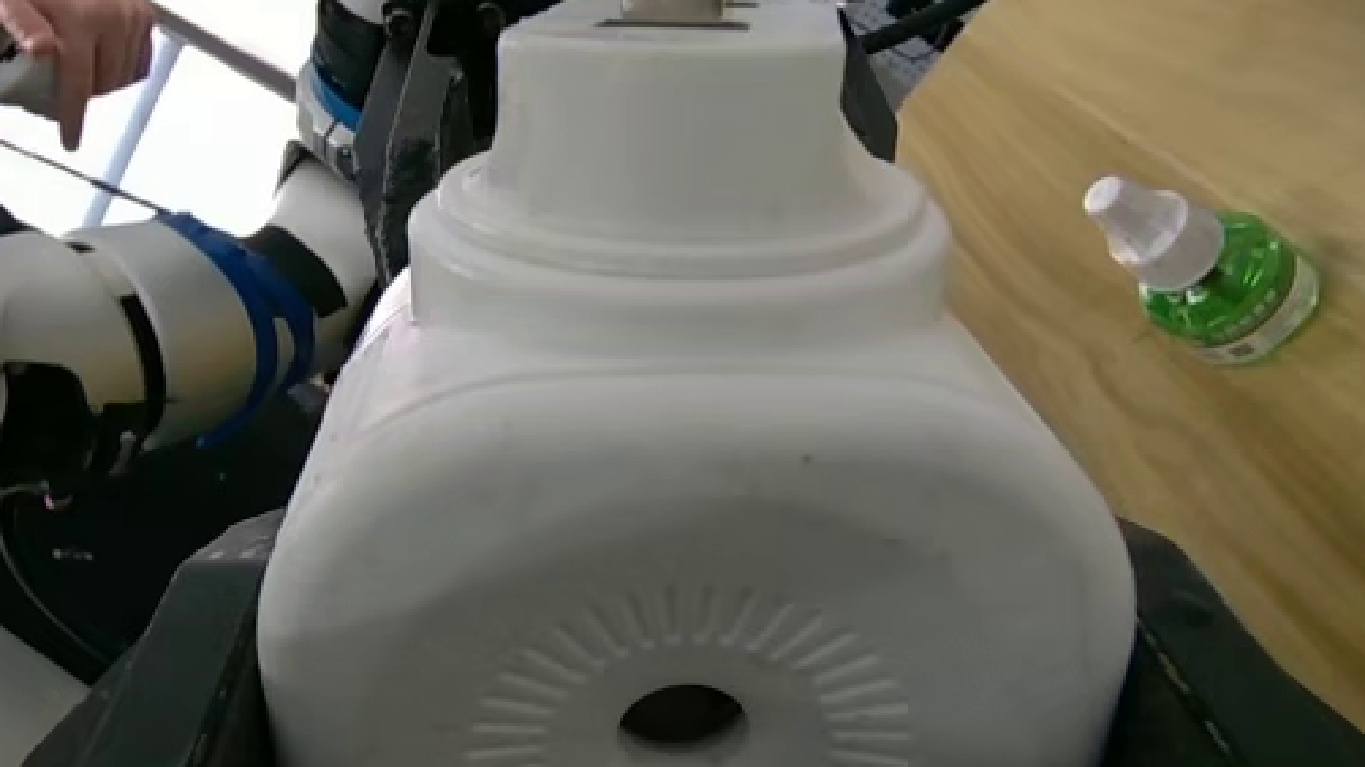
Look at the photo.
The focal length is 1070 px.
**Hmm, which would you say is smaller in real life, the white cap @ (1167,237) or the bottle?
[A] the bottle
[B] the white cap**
B

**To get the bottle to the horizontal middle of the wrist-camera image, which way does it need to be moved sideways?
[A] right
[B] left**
B

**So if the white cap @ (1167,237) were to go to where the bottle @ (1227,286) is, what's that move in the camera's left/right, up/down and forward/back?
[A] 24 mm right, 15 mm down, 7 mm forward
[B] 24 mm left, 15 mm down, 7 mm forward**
A

